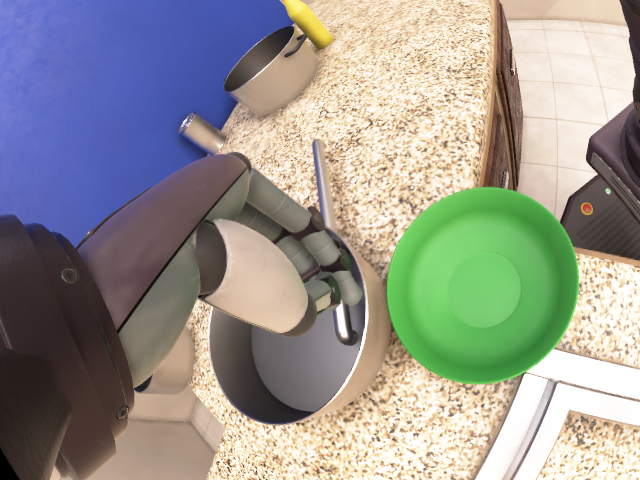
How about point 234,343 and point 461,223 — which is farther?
point 234,343

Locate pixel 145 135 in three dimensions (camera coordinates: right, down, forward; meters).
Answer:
(-0.505, -0.303, 0.717)

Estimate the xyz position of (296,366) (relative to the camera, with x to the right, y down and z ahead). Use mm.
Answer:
(-33, 179, 391)

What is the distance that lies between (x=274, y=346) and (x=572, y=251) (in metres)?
0.41

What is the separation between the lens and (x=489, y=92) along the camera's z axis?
399mm

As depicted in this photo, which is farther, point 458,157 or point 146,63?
point 146,63

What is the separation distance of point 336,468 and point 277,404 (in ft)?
0.40

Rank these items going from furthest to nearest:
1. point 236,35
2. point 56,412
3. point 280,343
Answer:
point 236,35
point 280,343
point 56,412

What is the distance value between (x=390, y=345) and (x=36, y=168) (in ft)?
2.91

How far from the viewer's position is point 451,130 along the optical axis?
0.39 meters

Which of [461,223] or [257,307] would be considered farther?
[461,223]

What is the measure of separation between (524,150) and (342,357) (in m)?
1.37

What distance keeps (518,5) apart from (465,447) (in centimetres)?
246.5

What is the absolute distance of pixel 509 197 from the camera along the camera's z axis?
26.4 cm

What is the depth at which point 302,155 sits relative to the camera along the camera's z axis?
1.888 feet

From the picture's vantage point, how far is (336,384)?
0.35 m

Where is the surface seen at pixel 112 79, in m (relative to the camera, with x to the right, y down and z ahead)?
(-0.579, -0.448, 0.596)

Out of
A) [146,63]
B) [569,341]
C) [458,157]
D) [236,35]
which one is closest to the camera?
[569,341]

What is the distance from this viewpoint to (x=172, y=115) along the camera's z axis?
2.506ft

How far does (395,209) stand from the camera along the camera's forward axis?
1.321 ft

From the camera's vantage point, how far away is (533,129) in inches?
44.90

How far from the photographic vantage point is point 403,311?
30.3 centimetres

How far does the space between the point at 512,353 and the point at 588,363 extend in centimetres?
8.6
